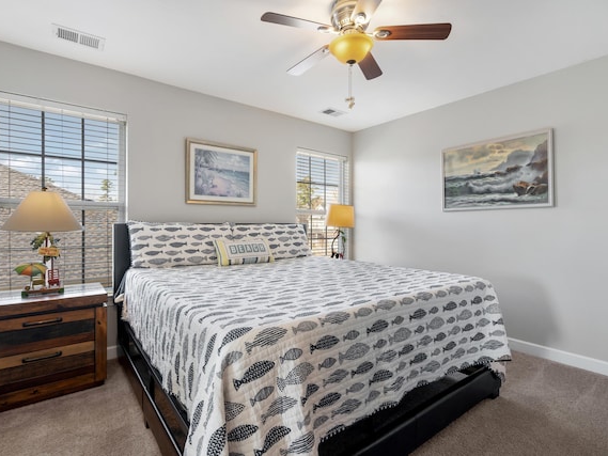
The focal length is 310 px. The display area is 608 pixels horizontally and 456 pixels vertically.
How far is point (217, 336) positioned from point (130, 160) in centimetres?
248

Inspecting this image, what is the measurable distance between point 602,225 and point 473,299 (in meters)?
1.63

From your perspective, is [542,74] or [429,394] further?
[542,74]

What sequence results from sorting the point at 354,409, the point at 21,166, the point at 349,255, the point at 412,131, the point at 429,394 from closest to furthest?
the point at 354,409 < the point at 429,394 < the point at 21,166 < the point at 412,131 < the point at 349,255

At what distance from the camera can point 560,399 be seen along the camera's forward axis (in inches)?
86.9

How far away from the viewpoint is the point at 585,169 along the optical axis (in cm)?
276

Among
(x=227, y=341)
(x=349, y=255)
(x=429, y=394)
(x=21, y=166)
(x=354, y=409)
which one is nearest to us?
(x=227, y=341)

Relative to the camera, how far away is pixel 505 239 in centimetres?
323

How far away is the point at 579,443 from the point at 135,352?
2757 mm

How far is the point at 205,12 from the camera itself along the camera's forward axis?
2.06 metres

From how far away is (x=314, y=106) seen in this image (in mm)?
3734

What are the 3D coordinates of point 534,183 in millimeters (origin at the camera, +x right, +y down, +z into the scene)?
(2171, -423, 3028)

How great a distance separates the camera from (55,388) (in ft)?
6.78

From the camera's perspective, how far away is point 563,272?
9.40 feet

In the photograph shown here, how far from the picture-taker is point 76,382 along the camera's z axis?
2153 mm

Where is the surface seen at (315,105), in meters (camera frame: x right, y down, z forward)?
(0.13, -1.45, 3.70)

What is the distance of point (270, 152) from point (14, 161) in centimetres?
245

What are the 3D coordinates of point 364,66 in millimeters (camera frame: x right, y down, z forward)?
(427, -1139, 2231)

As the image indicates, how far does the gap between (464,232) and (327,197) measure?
190cm

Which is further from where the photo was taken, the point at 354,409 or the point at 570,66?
the point at 570,66

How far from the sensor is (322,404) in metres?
1.19

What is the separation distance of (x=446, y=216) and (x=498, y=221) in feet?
1.81
